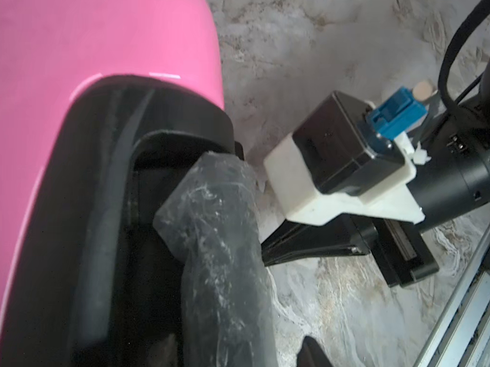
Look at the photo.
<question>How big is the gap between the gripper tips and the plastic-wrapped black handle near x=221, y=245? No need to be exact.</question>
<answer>Approximately 1in.</answer>
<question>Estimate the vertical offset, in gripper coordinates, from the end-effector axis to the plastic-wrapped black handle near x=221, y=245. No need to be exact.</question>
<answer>Up 1in.</answer>
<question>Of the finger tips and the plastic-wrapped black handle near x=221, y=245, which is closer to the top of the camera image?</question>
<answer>The plastic-wrapped black handle near x=221, y=245.</answer>
